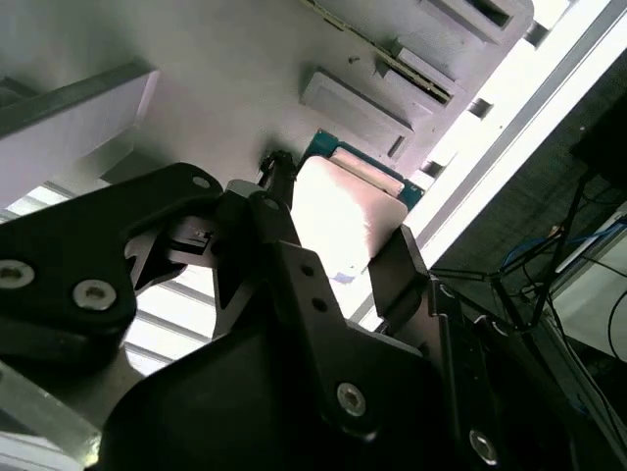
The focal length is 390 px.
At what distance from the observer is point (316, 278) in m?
0.090

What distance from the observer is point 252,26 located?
0.181m

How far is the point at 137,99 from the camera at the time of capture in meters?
0.191

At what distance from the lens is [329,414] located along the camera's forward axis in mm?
61

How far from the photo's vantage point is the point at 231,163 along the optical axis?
21.8 centimetres

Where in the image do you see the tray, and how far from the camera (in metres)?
(225,59), 0.189 metres

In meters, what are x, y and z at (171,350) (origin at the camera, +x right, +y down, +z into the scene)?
(-0.113, 0.095, 0.312)

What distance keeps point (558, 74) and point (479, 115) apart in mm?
41

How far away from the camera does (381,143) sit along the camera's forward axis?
0.636ft

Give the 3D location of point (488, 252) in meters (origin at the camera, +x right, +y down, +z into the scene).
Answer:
(0.569, 0.065, 1.250)

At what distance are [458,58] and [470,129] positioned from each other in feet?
0.131

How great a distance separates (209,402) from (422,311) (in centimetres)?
7.2

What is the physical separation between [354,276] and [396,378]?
0.079 meters

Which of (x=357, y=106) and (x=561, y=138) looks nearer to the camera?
(x=357, y=106)

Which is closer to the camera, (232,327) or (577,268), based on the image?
(232,327)

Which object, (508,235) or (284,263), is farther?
(508,235)

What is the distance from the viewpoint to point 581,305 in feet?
3.868

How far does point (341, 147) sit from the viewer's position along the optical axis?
0.447 feet
